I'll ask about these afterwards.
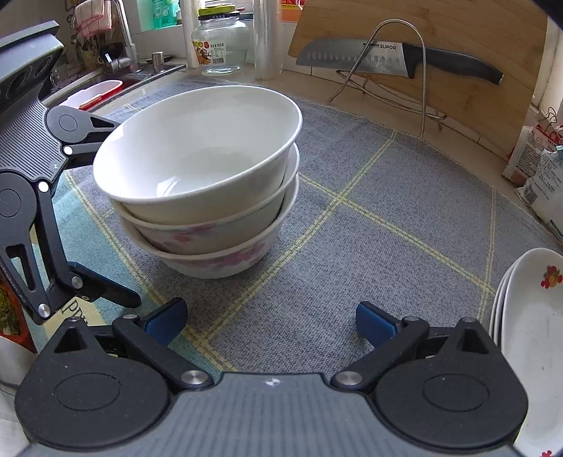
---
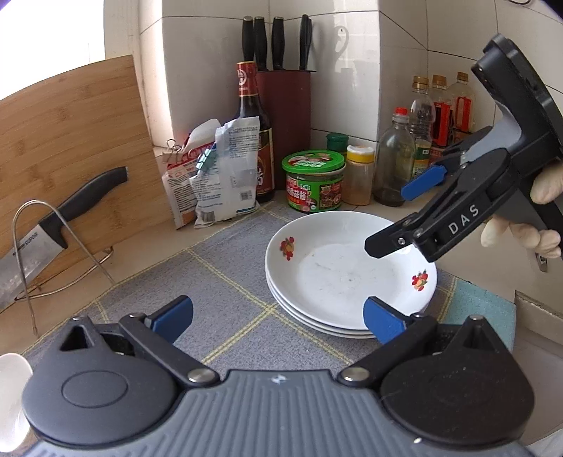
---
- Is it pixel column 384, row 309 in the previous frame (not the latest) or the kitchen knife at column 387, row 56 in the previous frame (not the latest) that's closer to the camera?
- Pixel column 384, row 309 in the previous frame (not the latest).
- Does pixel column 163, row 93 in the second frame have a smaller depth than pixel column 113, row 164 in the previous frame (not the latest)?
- Nope.
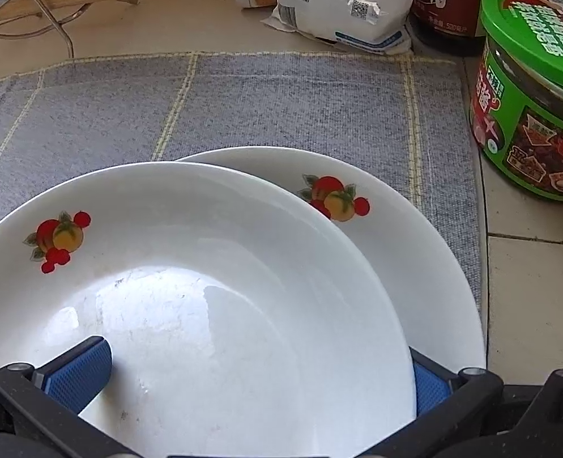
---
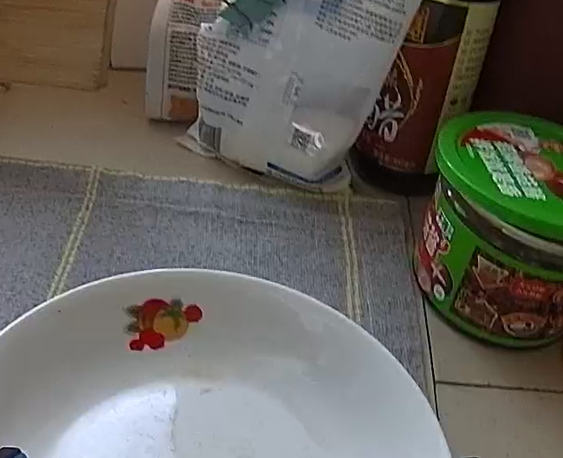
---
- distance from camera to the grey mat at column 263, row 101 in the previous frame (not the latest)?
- 0.248 m.
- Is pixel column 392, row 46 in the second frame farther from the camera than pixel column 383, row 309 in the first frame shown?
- Yep.
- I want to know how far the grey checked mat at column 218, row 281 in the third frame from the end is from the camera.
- 0.302 m.
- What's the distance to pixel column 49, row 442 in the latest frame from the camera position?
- 0.222 m.
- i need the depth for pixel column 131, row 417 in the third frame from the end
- 0.037 m.
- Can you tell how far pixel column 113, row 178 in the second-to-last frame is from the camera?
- 0.145 m.
